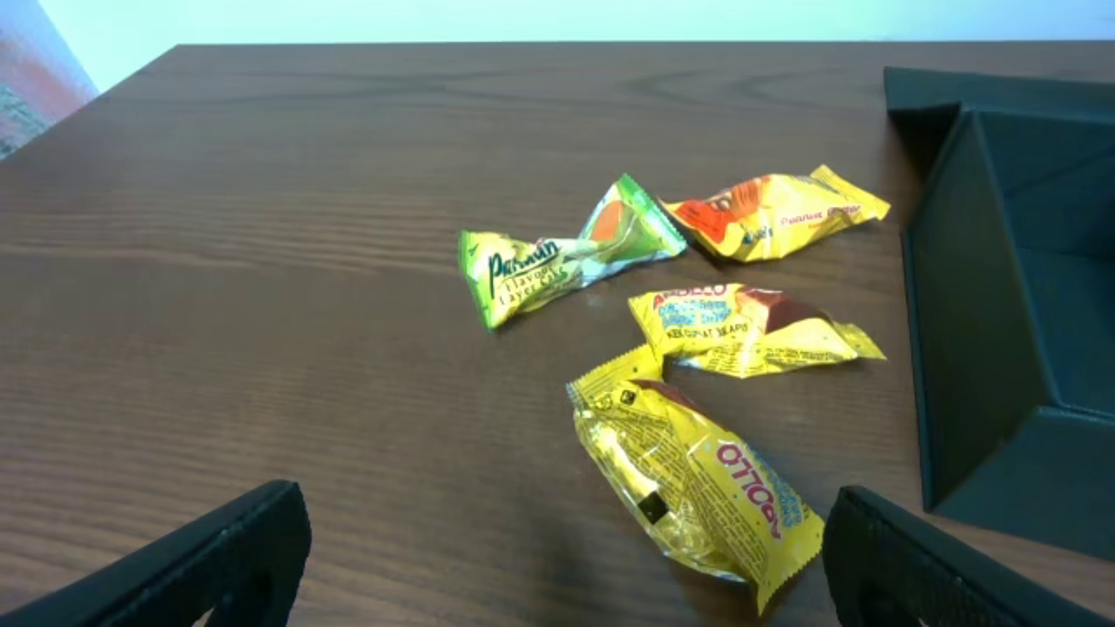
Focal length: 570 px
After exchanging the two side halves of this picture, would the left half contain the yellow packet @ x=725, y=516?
yes
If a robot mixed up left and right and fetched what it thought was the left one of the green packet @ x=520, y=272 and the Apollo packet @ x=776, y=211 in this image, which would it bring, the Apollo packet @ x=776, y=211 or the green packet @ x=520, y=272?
the Apollo packet
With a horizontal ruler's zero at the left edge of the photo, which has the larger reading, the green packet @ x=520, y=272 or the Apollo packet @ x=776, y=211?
the Apollo packet
